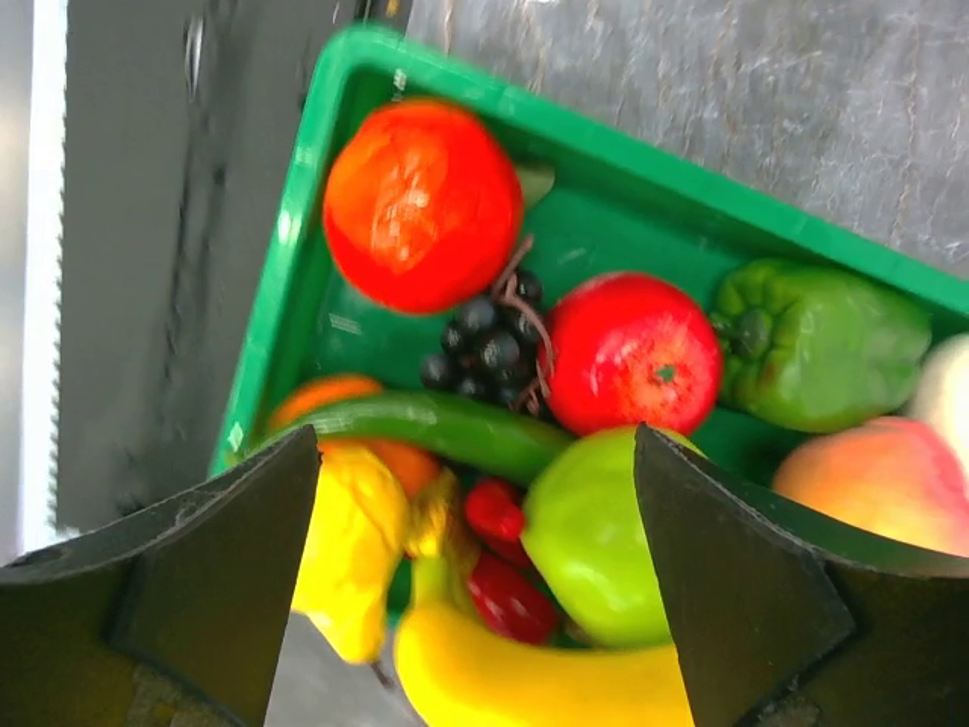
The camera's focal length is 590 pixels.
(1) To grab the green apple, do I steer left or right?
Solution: right
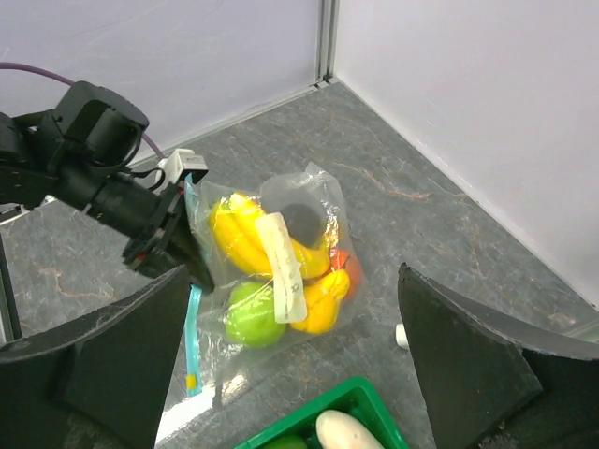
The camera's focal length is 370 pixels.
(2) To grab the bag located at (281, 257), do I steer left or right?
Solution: left
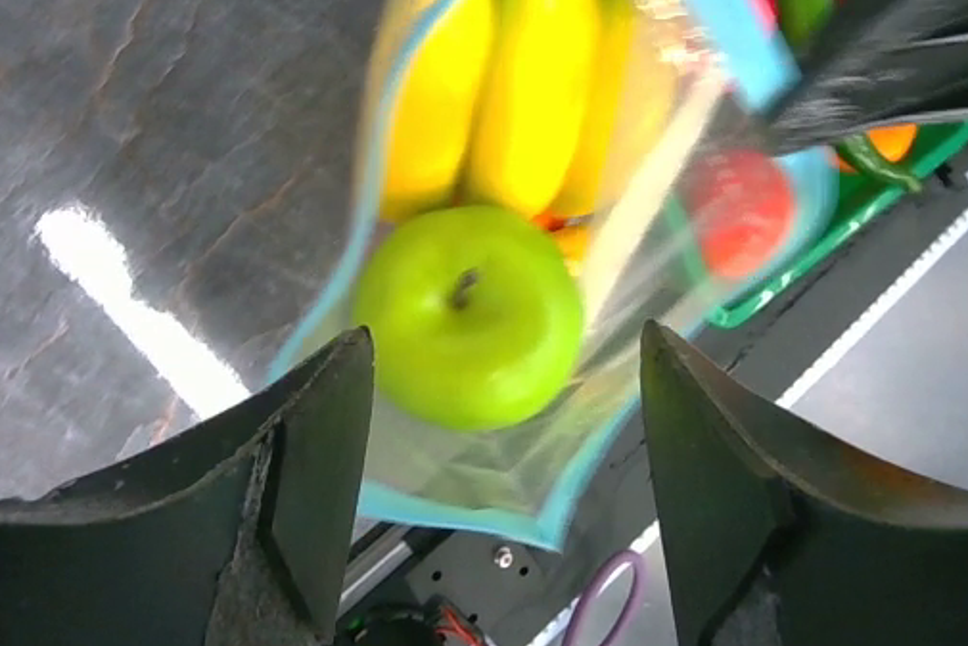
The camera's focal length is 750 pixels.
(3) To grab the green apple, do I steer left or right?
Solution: left
